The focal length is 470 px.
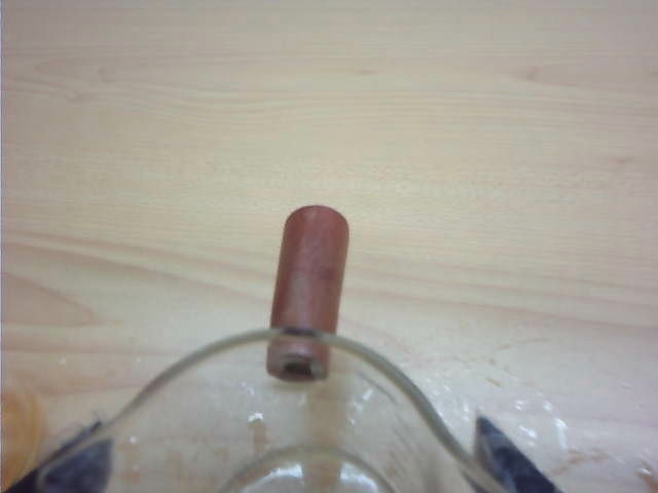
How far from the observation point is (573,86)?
25.4 centimetres

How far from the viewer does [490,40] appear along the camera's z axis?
11.76 inches

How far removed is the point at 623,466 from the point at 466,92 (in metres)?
0.195

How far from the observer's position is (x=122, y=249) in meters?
0.187

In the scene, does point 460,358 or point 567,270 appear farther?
point 567,270

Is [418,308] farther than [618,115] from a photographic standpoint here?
No

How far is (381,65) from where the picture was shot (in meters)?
0.284

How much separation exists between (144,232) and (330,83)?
141 millimetres

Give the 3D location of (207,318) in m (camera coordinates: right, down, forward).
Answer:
(-0.044, 0.025, 0.161)

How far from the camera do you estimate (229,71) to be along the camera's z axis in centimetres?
29.0

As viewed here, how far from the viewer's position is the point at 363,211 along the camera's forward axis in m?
0.194

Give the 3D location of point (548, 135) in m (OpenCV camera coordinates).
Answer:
(0.102, -0.053, 0.224)

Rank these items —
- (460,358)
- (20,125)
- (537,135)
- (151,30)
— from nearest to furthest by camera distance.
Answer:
(460,358) < (537,135) < (20,125) < (151,30)

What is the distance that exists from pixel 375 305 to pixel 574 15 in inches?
11.05

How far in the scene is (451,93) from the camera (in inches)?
10.08

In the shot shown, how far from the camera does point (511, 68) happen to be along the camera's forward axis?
0.892 ft

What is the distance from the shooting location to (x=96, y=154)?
0.767 feet

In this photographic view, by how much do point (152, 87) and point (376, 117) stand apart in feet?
0.452

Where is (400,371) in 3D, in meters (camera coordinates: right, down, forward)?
(0.020, 0.038, 0.140)

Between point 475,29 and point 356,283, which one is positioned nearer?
point 356,283

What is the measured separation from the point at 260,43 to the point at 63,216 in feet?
0.591

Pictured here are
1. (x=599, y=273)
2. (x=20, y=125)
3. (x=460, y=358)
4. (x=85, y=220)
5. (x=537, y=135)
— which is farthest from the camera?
(x=20, y=125)

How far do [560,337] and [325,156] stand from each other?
12.8 cm
